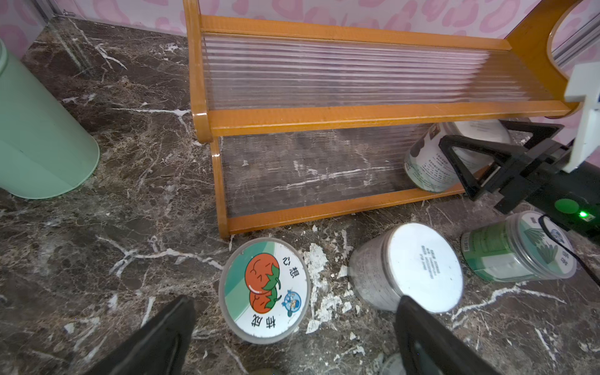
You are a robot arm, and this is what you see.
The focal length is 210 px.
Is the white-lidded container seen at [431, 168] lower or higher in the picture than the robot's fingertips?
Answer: Higher
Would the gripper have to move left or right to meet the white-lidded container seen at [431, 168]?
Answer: Right
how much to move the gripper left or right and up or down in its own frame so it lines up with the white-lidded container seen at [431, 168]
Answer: 195 millimeters right / 23 millimeters down
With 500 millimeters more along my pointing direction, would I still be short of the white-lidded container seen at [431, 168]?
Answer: No
